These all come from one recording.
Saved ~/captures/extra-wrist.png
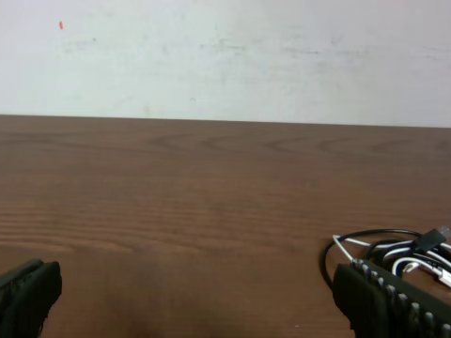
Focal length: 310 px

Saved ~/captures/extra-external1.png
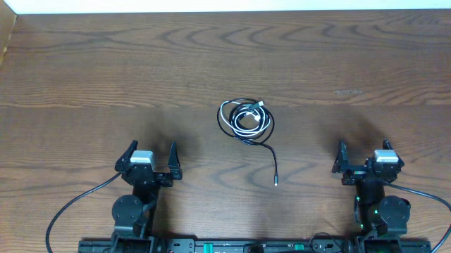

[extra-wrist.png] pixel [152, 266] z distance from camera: 0.296 metres
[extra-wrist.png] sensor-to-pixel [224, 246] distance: 0.330 metres
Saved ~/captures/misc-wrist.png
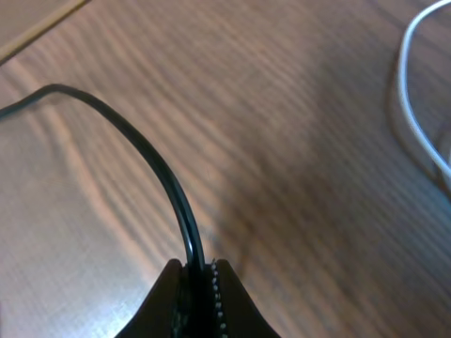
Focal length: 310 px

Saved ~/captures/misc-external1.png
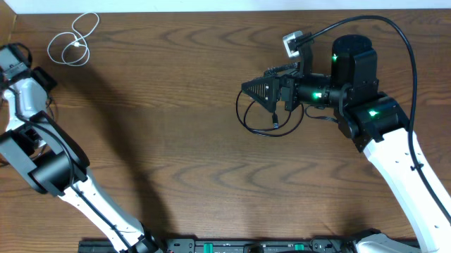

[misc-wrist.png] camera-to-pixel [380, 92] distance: 0.181 metres
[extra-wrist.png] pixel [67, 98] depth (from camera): 0.563 metres
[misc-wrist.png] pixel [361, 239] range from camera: 0.161 metres
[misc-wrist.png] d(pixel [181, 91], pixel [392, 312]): 0.159 metres
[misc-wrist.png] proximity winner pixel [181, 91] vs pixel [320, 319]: pixel [320, 319]
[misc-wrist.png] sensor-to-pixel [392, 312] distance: 0.153 metres
